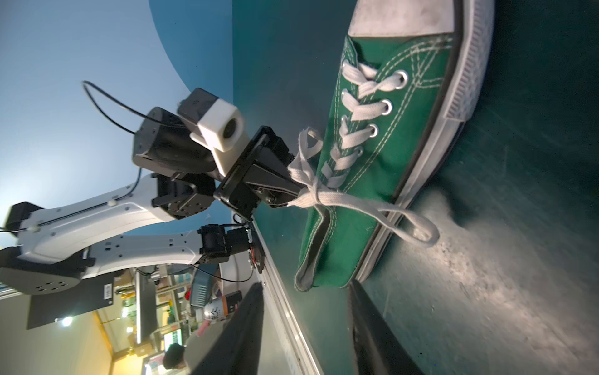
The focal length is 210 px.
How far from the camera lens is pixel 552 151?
3.76 inches

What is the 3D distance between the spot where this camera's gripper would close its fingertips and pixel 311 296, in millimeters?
259

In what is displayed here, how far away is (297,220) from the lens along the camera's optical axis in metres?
0.34

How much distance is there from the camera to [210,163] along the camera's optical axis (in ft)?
0.85

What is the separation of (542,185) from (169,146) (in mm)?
290

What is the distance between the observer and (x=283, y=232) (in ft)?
1.30

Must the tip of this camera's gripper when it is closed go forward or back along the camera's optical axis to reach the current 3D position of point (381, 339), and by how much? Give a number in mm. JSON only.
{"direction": "back", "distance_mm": 31}

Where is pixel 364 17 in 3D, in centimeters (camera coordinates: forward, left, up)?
(13.0, -3.9, 8.8)

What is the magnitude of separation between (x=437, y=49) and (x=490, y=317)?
0.14 m

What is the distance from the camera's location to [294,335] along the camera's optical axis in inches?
15.58

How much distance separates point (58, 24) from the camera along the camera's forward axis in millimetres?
504

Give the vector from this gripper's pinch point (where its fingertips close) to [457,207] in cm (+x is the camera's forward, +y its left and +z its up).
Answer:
(3.7, -9.8, 2.9)

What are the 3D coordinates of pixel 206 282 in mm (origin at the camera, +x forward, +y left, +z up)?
(850, 375, -416)

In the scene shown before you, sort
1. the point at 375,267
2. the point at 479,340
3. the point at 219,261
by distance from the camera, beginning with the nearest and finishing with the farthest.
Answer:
the point at 479,340, the point at 375,267, the point at 219,261

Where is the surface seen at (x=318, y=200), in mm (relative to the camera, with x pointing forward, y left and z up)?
(149, -13, -19)

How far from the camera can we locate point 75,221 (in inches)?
12.19

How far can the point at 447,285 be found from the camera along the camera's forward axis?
0.14 meters

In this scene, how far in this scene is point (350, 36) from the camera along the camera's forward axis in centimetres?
14.4

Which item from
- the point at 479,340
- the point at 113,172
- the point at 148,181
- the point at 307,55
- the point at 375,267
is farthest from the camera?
the point at 113,172

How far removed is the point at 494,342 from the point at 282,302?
380 mm

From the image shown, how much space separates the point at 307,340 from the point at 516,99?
38.8 cm

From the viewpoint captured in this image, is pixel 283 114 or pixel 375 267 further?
pixel 283 114

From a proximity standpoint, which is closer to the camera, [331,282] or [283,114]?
[331,282]

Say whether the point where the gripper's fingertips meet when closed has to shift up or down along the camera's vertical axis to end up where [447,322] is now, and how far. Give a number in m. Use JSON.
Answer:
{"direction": "down", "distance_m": 0.046}

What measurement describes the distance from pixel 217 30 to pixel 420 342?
2.484 feet

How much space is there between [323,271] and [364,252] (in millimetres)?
48

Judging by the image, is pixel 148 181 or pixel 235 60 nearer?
pixel 148 181
